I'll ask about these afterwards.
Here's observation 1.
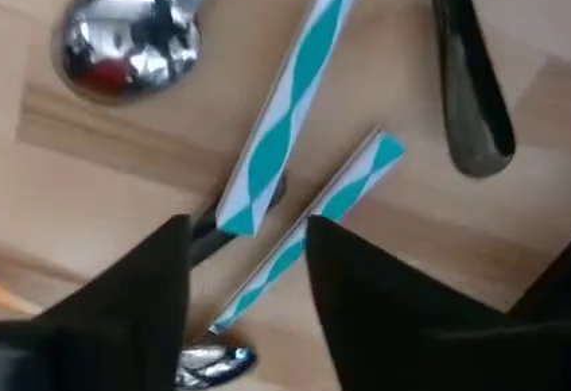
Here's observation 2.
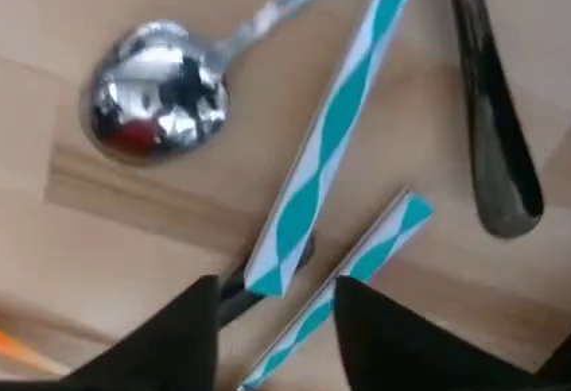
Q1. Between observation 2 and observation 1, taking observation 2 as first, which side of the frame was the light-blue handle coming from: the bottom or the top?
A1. the bottom

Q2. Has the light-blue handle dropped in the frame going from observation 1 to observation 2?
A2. yes

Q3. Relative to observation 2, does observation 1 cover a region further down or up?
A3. down

